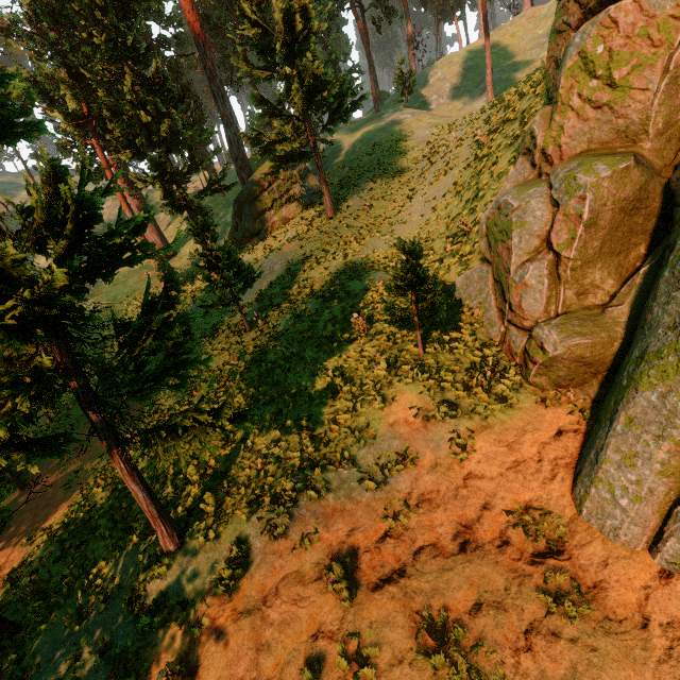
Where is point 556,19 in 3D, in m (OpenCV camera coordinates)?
(6.36, -9.43, 10.01)

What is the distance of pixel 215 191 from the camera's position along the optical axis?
29.9 meters

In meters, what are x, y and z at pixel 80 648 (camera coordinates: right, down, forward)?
(-6.33, 7.52, 8.29)

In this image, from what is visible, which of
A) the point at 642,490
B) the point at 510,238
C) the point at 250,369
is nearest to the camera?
the point at 642,490

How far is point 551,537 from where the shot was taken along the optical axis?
650 cm

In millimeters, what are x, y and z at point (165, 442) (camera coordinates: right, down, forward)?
(-3789, 2223, 7371)

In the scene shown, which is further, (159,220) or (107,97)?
(159,220)

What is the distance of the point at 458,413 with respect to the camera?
9.02 m

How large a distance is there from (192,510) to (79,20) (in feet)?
105

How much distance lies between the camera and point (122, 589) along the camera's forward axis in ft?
28.8

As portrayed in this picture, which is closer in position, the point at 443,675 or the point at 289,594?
the point at 443,675

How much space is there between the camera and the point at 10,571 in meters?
12.3

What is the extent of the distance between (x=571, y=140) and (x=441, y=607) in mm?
11648

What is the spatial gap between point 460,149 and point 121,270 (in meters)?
38.3

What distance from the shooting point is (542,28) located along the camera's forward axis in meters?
46.2

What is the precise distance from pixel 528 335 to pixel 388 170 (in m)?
24.0

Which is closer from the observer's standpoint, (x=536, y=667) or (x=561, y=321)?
(x=536, y=667)

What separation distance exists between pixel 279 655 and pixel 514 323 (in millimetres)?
9601

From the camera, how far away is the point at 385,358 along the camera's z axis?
11.1 metres

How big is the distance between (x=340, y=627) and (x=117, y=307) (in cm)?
3491

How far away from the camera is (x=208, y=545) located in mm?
8445

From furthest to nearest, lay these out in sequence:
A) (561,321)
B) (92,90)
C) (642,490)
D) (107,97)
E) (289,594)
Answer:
(92,90) > (107,97) > (561,321) > (289,594) > (642,490)

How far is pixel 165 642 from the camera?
7621 millimetres
